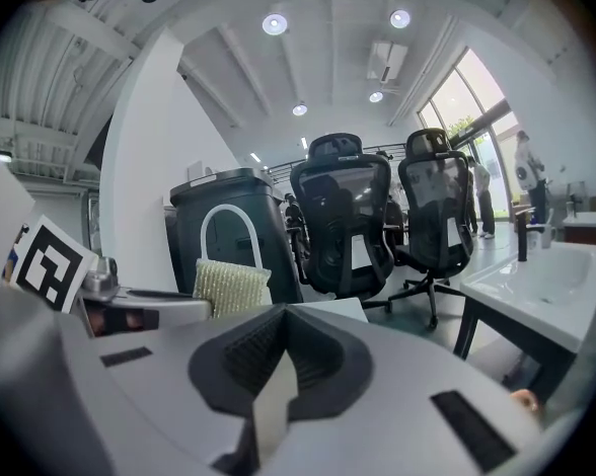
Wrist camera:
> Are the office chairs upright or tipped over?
Both office chairs are standing upright.
> Less than 82 millimeters between the lens and the scrubber @ (230, 287)?
no
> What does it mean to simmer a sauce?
To cook it gently just below boiling.
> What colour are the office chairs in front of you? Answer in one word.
Black
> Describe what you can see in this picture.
Beyond a gripper in the foreground there is a pale textured object with a white loop, a large dark bin, two office chairs, a white basin and people near tall windows in a bright room.
